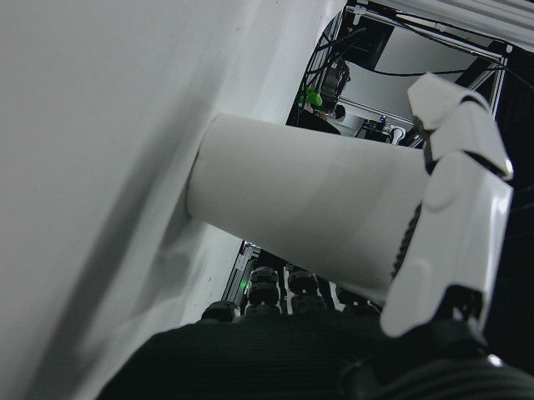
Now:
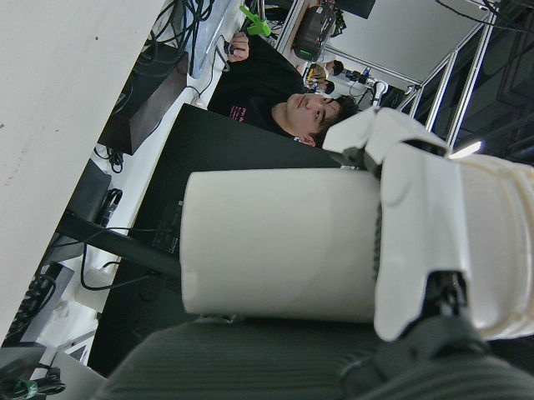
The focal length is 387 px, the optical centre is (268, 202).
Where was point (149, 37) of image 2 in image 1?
hidden
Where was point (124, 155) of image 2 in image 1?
hidden
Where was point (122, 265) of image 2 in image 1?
hidden
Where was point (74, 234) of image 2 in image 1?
hidden
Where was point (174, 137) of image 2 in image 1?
hidden
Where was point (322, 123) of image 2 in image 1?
hidden
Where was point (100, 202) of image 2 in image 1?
hidden
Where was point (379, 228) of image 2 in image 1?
moved
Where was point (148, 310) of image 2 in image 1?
out of view
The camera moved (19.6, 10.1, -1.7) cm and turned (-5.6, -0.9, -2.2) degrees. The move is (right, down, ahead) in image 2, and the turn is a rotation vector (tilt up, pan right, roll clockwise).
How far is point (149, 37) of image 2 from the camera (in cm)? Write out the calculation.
Match in image 1: hidden, so can't triangulate
Depth ≈ 62.1 cm
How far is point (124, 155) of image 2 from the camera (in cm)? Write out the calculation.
Match in image 1: hidden, so can't triangulate
Depth ≈ 79.2 cm
